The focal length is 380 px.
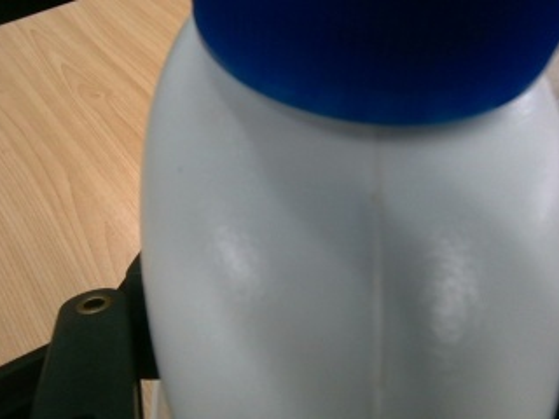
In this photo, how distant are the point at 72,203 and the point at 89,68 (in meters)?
0.16

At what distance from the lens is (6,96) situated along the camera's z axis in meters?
0.34

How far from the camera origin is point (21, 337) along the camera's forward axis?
226mm

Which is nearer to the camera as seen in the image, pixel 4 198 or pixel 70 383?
pixel 70 383

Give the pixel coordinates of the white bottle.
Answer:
(358, 254)

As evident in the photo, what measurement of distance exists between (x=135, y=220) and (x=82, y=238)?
0.04 meters

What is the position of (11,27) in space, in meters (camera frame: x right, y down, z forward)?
(-0.287, -0.195, 0.398)

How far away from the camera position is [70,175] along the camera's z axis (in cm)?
29.5

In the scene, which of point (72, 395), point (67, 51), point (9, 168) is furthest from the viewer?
point (67, 51)

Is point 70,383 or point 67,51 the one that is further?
point 67,51

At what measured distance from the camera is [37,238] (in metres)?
0.26

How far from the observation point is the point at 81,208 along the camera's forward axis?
27.9 cm

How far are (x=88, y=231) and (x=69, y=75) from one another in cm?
18.2

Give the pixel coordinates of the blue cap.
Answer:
[385,53]

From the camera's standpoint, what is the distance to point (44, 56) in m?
0.37

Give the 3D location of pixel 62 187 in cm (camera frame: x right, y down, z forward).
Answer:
(-16.8, -1.7, 28.9)

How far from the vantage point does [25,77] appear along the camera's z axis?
354mm

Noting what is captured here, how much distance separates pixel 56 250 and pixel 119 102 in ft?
0.50

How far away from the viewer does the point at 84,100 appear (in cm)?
34.3
